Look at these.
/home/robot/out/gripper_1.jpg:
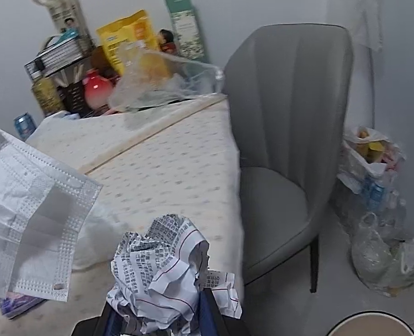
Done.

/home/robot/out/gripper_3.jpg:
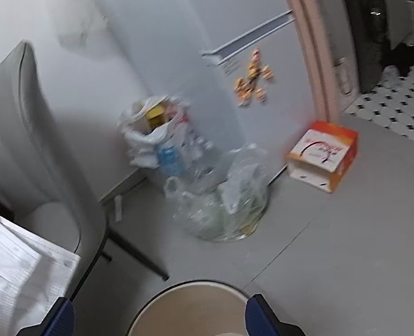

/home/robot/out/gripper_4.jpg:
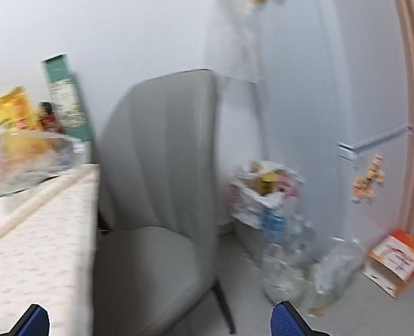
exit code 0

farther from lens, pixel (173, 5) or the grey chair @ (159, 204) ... pixel (173, 5)
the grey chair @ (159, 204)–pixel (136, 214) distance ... 9.9 cm
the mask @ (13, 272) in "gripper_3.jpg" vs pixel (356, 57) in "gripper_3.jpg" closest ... the mask @ (13, 272) in "gripper_3.jpg"
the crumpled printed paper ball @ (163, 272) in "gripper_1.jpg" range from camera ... 10.1 cm
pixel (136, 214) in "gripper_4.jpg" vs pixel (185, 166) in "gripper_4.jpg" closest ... pixel (185, 166) in "gripper_4.jpg"
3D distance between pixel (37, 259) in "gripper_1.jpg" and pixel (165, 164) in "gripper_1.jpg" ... 29.4 cm
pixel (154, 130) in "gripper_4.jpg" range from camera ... 81.7 cm
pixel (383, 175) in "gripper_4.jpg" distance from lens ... 91.6 cm
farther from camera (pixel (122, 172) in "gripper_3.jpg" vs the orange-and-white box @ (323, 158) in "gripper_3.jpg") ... pixel (122, 172) in "gripper_3.jpg"
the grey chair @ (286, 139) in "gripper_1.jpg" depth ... 82.9 cm
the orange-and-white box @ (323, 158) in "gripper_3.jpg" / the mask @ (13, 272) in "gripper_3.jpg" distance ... 101.0 cm
